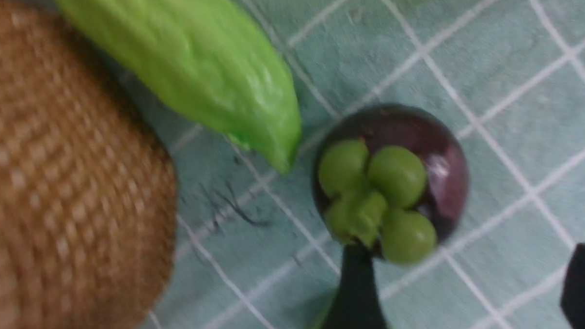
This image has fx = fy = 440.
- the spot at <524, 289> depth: 213 millimetres
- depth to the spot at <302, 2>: 212 millimetres
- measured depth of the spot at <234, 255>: 232 millimetres
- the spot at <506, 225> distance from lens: 211 millimetres
